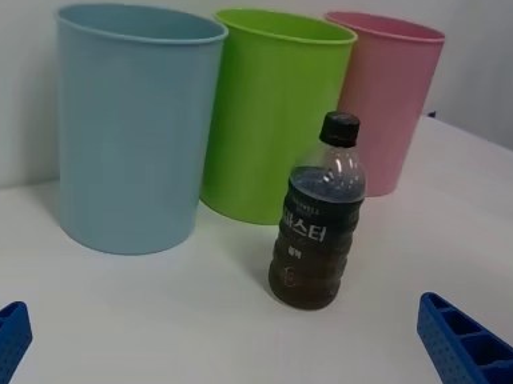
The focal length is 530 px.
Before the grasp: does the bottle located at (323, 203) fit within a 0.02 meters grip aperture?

no

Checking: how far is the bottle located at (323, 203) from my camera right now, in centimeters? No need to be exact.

around 40 centimeters

